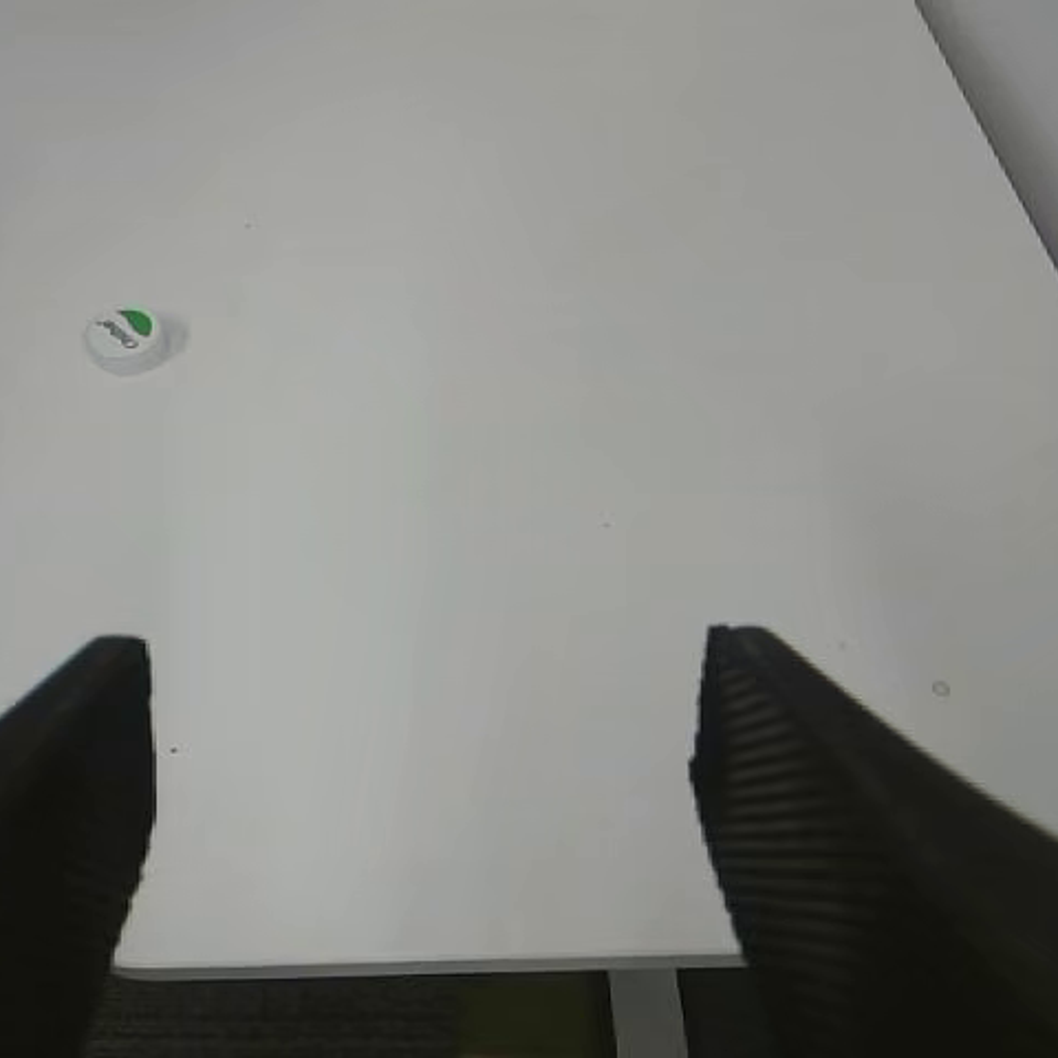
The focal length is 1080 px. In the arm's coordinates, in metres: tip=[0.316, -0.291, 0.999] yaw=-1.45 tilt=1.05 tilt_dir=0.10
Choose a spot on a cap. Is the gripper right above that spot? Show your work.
Cap: at (126, 336)
Spot straight below the gripper: (397, 1055)
Gap right in the picture ≈ -0.113 m
Gap up in the picture ≈ 0.270 m
Picture right, in the arm's axes = (cos(yaw), sin(yaw)) = (cos(-1.45), sin(-1.45)) = (0.121, -0.993)
Picture up, in the arm's axes = (-sin(yaw), cos(yaw)) = (0.993, 0.121)
Move = gap right × picture right + gap up × picture up = -0.113 × (0.121, -0.993) + 0.270 × (0.993, 0.121) = (0.254, 0.145) m
Goal = tip + move = (0.316, -0.291) + (0.254, 0.145) = (0.570, -0.146) m
Distance to move = √(0.254² + 0.145²) = 0.292 m
Lined up (within 0.02 m)? 0.292 ≥ 0.02, so no
